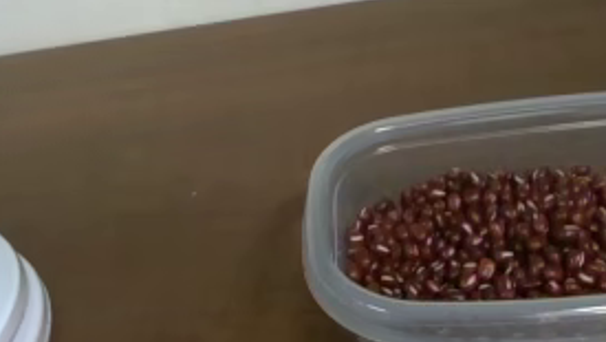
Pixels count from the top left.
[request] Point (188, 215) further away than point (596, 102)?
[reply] Yep
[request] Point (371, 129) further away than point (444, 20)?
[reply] Nope
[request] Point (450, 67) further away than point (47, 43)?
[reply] Nope
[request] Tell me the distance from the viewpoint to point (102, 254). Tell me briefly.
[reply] Close to 14.9 in.
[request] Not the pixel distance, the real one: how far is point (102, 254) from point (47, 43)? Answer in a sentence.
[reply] It's about 12.6 in.
